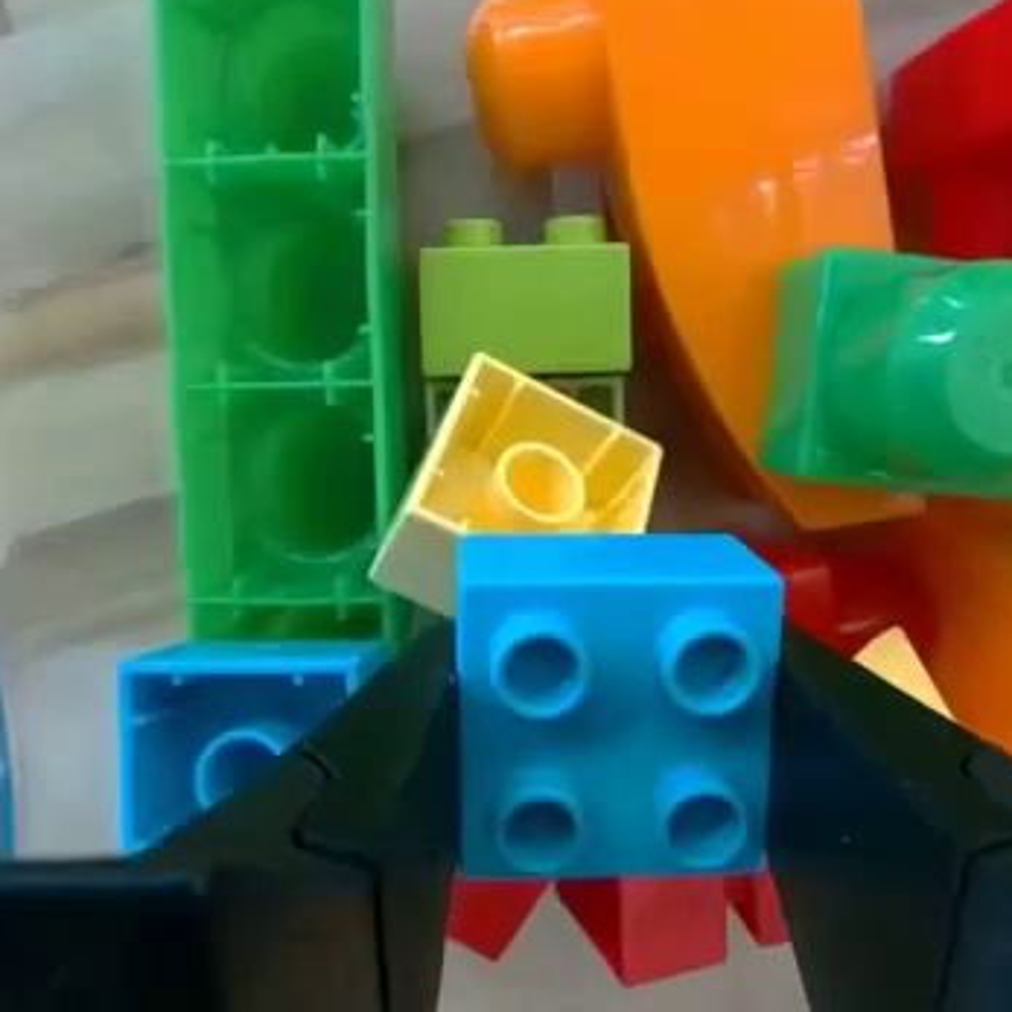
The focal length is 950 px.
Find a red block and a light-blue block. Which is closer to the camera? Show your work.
Red block: pixel (651, 920), depth ≈ 14.1 cm
Light-blue block: pixel (613, 622), depth ≈ 8.9 cm
Compare the depths: 8.9 < 14.1
Closer to the camera: light-blue block
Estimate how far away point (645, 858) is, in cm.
9.1
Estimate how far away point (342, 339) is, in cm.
14.3
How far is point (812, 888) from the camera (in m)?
0.083
